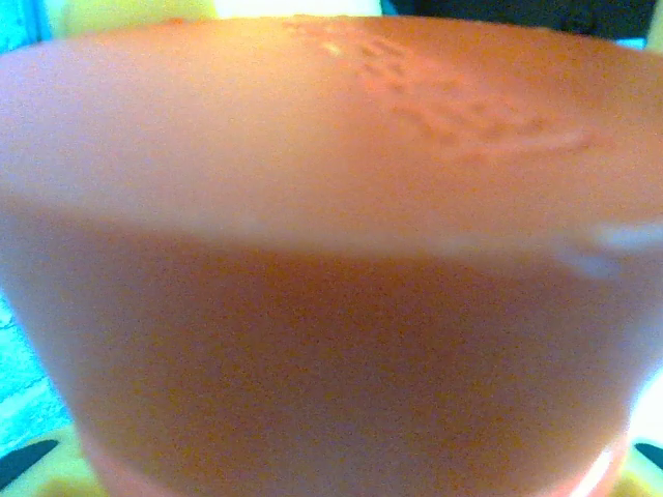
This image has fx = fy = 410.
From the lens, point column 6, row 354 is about thirty-one centimetres away.
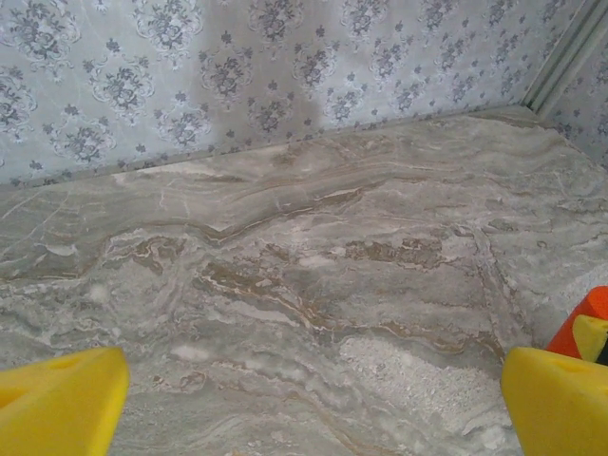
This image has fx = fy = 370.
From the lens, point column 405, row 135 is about fifty-eight centimetres away.
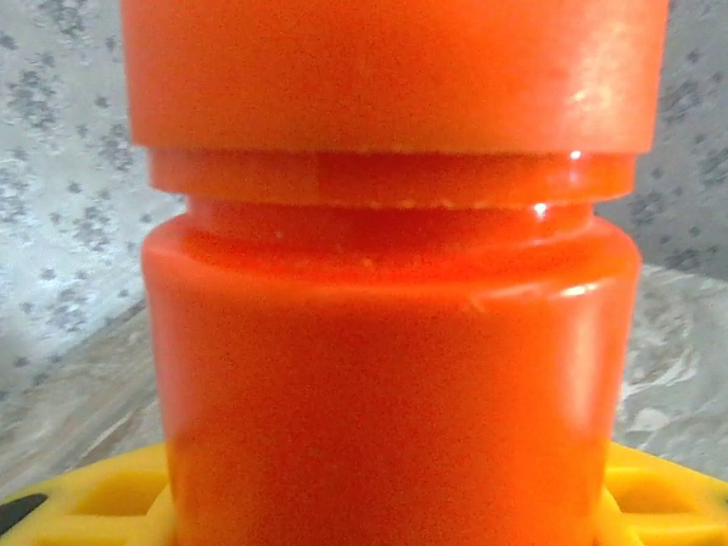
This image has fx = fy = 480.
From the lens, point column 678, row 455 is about thirty-five centimetres away.
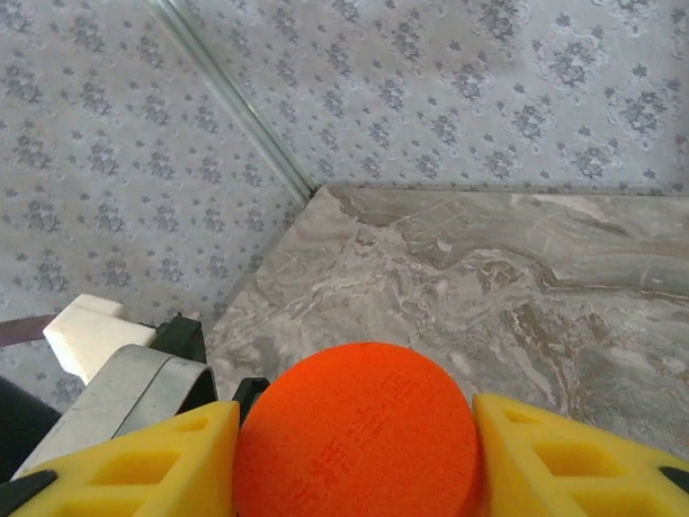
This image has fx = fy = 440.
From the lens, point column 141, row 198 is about seventy centimetres away.
